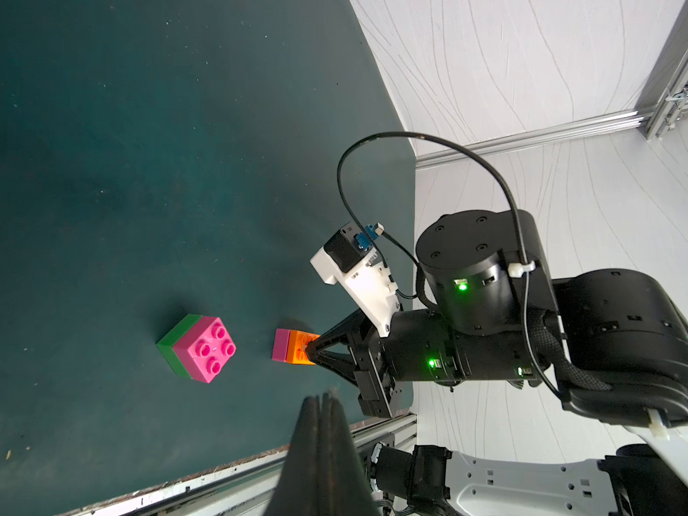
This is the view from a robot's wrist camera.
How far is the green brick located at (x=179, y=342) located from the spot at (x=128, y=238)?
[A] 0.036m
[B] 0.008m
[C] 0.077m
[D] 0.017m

C

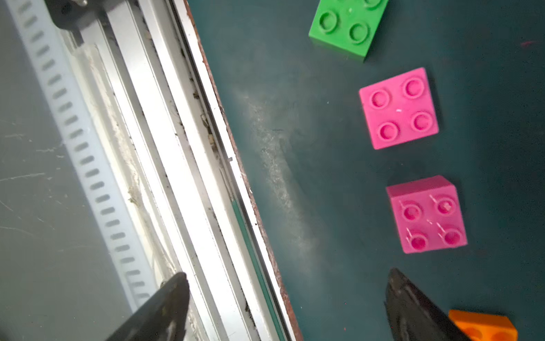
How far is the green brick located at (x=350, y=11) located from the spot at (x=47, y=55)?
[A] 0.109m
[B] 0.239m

B

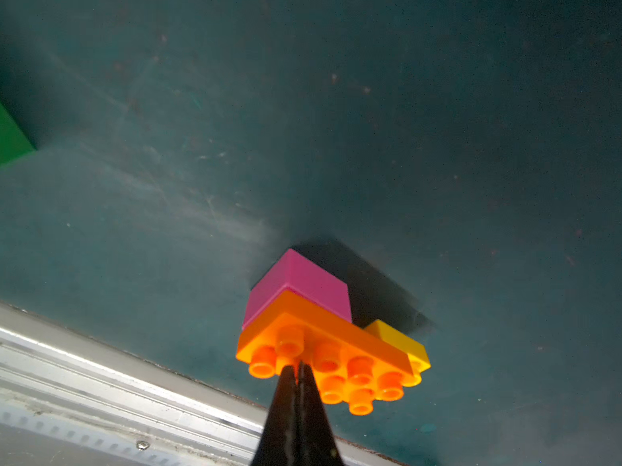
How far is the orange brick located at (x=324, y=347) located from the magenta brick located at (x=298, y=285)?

0.021m

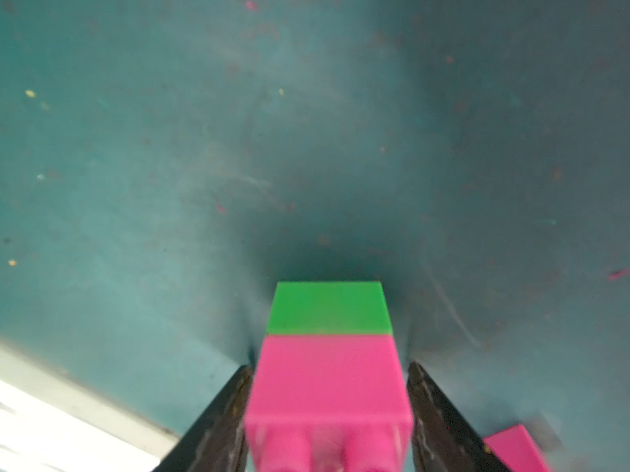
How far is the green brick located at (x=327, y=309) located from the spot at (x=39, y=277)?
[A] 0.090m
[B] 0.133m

A

